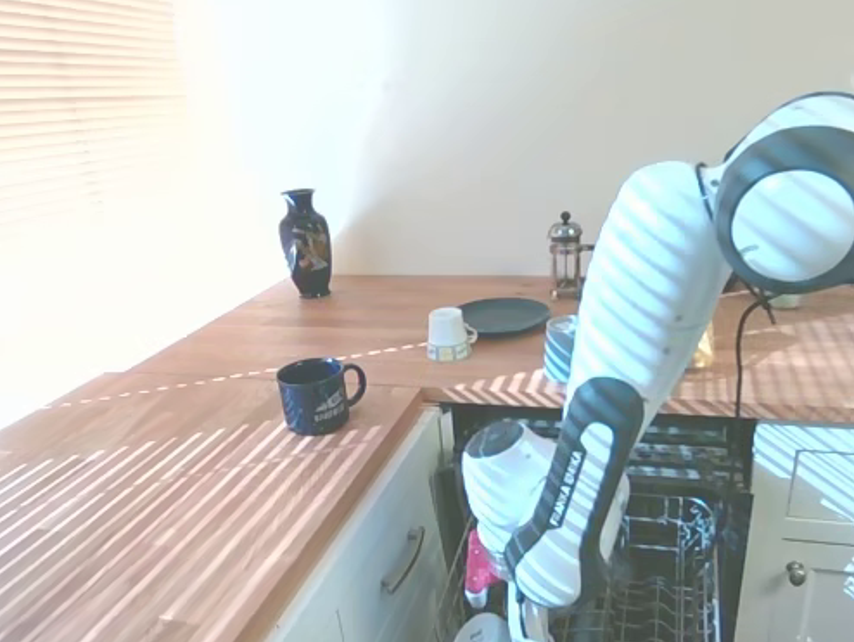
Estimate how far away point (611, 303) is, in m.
0.603
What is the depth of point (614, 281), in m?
0.599
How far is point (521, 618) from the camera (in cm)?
73.4
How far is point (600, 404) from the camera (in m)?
0.597
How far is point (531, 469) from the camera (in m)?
0.733
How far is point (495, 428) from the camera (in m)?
0.759
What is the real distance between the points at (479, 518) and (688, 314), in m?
0.327
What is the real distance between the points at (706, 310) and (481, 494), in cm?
30.4
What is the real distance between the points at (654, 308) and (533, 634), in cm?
39.2
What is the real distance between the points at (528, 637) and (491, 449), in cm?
21.6
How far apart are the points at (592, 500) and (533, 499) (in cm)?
13.2
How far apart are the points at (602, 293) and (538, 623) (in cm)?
37.7
